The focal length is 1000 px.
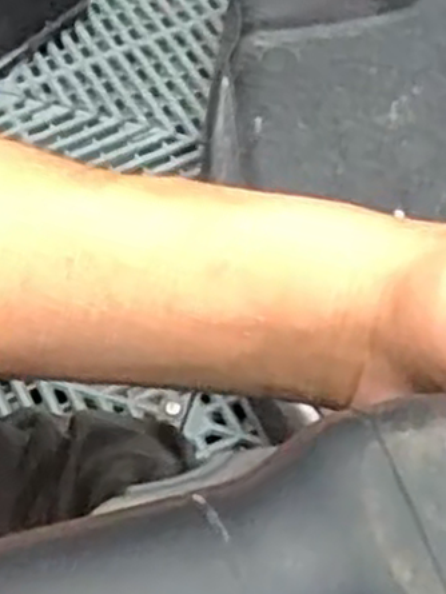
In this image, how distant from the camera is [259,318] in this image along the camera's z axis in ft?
0.82

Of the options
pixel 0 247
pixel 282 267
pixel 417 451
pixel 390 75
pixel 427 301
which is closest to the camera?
pixel 417 451

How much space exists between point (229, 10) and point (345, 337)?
502 millimetres

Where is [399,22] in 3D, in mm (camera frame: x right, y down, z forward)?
(124, -194, 712)

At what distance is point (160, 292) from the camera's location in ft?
0.85

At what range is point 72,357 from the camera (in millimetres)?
278

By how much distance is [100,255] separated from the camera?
26.6cm

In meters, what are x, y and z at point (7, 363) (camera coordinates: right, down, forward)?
(-0.063, 0.020, 0.289)

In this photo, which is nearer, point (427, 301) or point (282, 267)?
point (427, 301)

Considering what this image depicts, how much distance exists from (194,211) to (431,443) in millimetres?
101

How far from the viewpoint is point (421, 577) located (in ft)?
0.56

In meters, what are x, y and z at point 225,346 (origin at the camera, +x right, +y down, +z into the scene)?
(0.000, 0.013, 0.260)

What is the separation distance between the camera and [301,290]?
24.4cm

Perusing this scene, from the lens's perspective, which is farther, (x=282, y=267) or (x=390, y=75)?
(x=390, y=75)

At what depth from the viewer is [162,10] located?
738mm

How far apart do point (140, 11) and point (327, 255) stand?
541mm

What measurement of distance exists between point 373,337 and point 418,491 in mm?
60

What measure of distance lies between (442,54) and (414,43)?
2.1 centimetres

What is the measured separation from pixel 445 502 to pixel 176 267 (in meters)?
0.10

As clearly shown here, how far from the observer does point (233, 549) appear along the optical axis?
183mm

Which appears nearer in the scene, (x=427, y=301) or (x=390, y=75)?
(x=427, y=301)

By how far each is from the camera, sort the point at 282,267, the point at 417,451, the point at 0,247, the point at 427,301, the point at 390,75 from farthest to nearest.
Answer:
the point at 390,75
the point at 0,247
the point at 282,267
the point at 427,301
the point at 417,451

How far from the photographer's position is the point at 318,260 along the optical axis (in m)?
0.24
